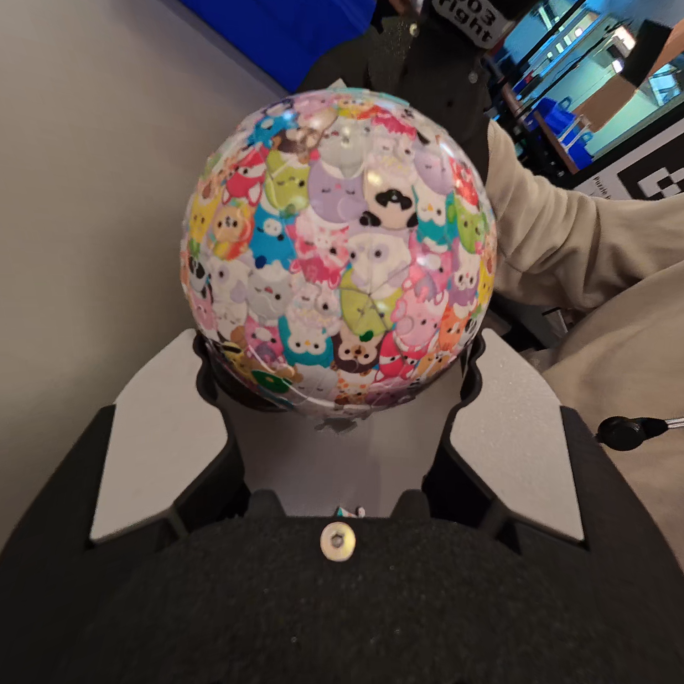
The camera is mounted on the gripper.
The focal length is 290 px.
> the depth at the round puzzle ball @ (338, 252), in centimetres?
7.6 cm
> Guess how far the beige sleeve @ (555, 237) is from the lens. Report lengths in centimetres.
37.4 cm
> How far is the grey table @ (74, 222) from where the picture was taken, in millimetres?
163 mm
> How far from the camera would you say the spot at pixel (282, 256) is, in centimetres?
7.7 cm
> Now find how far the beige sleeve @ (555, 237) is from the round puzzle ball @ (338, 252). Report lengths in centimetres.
42.3 cm
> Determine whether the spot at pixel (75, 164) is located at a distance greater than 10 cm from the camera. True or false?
true
